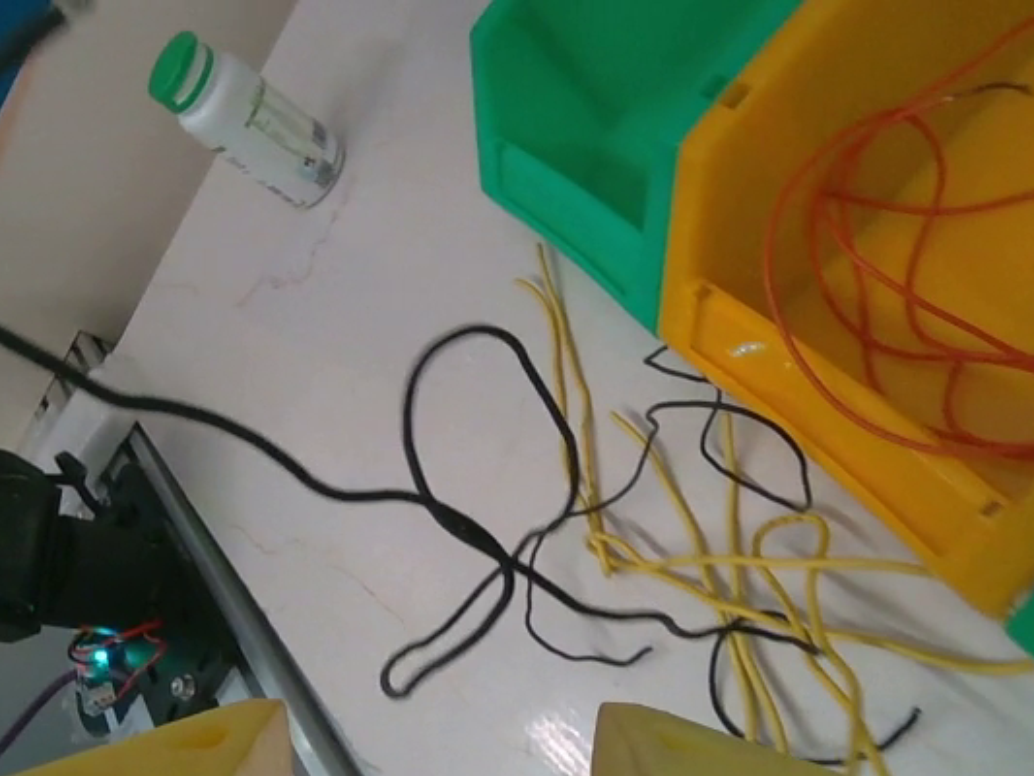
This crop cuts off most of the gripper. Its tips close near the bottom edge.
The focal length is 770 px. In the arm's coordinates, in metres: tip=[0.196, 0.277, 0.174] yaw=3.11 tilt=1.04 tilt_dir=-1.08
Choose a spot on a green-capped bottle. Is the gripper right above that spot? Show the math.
Green-capped bottle: pixel (245, 121)
Where the gripper would land: (819, 759)
Gap right in the picture ≈ -0.218 m
Gap up in the picture ≈ 0.322 m
Picture right, in the arm's axes = (cos(yaw), sin(yaw)) = (cos(3.11), sin(3.11)) = (-1.000, 0.032)
Picture up, in the arm's axes = (-sin(yaw), cos(yaw)) = (-0.032, -1.000)
Move = gap right × picture right + gap up × picture up = -0.218 × (-1.000, 0.032) + 0.322 × (-0.032, -1.000) = (0.208, -0.329) m
Goal = tip + move = (0.196, 0.277) + (0.208, -0.329) = (0.404, -0.052) m
Distance to move = √(0.208² + (-0.329)²) = 0.389 m
Lined up (within 0.02 m)? 0.389 ≥ 0.02, so no
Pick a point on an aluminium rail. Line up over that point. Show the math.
Aluminium rail: pixel (270, 672)
Where the gripper would land: (819, 759)
Gap right in the picture ≈ -0.248 m
Gap up in the picture ≈ 0.041 m
Picture right, in the arm's axes = (cos(yaw), sin(yaw)) = (cos(3.11), sin(3.11)) = (-1.000, 0.032)
Picture up, in the arm's axes = (-sin(yaw), cos(yaw)) = (-0.032, -1.000)
Move = gap right × picture right + gap up × picture up = -0.248 × (-1.000, 0.032) + 0.041 × (-0.032, -1.000) = (0.247, -0.049) m
Goal = tip + move = (0.196, 0.277) + (0.247, -0.049) = (0.443, 0.228) m
Distance to move = √(0.247² + (-0.049)²) = 0.252 m
Lined up before moving (within 0.02 m)? 0.252 ≥ 0.02, so no
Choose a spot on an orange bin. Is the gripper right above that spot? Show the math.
Orange bin: pixel (745, 332)
Where the gripper would land: (819, 759)
Gap right in the picture ≈ 0.012 m, after correcting for the viewing angle (in raw pixels, the point is left of the landing spot)
Gap up in the picture ≈ 0.107 m
Picture right, in the arm's axes = (cos(yaw), sin(yaw)) = (cos(3.11), sin(3.11)) = (-1.000, 0.032)
Picture up, in the arm's axes = (-sin(yaw), cos(yaw)) = (-0.032, -1.000)
Move = gap right × picture right + gap up × picture up = 0.012 × (-1.000, 0.032) + 0.107 × (-0.032, -1.000) = (-0.015, -0.107) m
Goal = tip + move = (0.196, 0.277) + (-0.015, -0.107) = (0.181, 0.170) m
Distance to move = √((-0.015)² + (-0.107)²) = 0.108 m
Lined up (within 0.02 m)? 0.108 ≥ 0.02, so no
